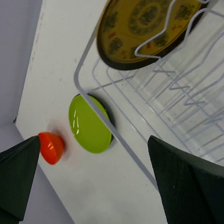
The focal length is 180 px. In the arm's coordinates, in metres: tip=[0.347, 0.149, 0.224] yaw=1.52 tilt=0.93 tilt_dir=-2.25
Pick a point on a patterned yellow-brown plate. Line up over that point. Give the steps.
Patterned yellow-brown plate: pixel (147, 28)
Going straight down, the gripper lands at: (193, 91)
Gap right in the image: about -0.049 m
Gap up in the image: about 0.087 m
Image right, in the arm's axes = (cos(yaw), sin(yaw)) = (cos(1.52), sin(1.52)) = (0.051, 0.999)
Image up, in the arm's axes = (-sin(yaw), cos(yaw)) = (-0.999, 0.051)
Move = gap right * image right + gap up * image up = -0.049 * (0.051, 0.999) + 0.087 * (-0.999, 0.051) = (-0.089, -0.045) m
New position = tip + move = (0.347, 0.149) + (-0.089, -0.045) = (0.258, 0.104) m
Distance to move = sqrt((-0.089)^2 + (-0.045)^2) = 0.100 m
Lined up to begin with (within 0.02 m)? 0.100 >= 0.02, so no
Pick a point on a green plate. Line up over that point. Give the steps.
Green plate: pixel (90, 123)
Going straight down, the gripper lands at: (193, 91)
Gap right in the image: about -0.221 m
Gap up in the image: about -0.124 m
Image right, in the arm's axes = (cos(yaw), sin(yaw)) = (cos(1.52), sin(1.52)) = (0.051, 0.999)
Image up, in the arm's axes = (-sin(yaw), cos(yaw)) = (-0.999, 0.051)
Move = gap right * image right + gap up * image up = -0.221 * (0.051, 0.999) + (-0.124) * (-0.999, 0.051) = (0.113, -0.227) m
New position = tip + move = (0.347, 0.149) + (0.113, -0.227) = (0.460, -0.078) m
Distance to move = sqrt(0.113^2 + (-0.227)^2) = 0.254 m
Lined up to begin with (within 0.02 m)? 0.254 >= 0.02, so no
